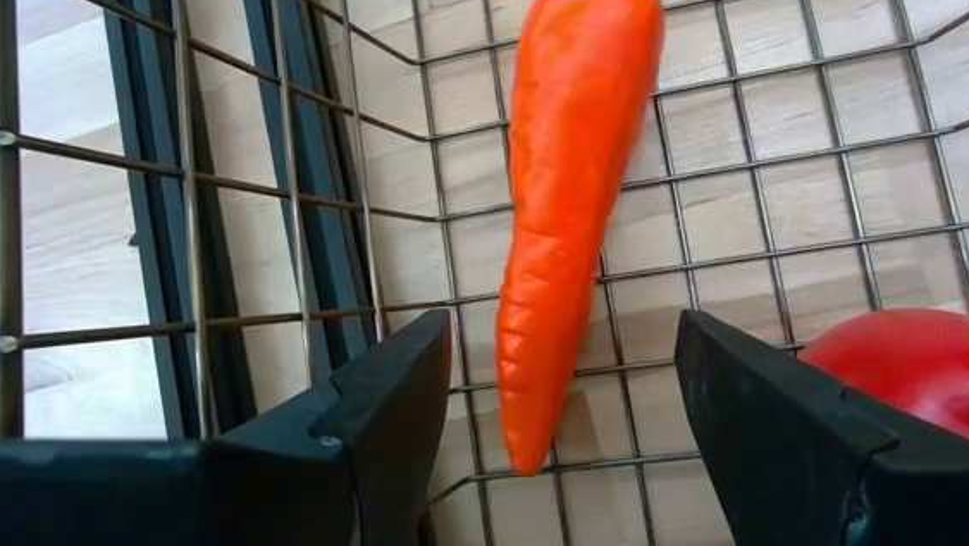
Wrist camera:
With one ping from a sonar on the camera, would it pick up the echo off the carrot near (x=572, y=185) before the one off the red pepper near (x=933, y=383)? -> no
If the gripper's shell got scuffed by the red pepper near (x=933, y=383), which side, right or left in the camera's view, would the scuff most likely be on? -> right
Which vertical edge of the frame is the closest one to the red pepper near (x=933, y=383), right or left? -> right
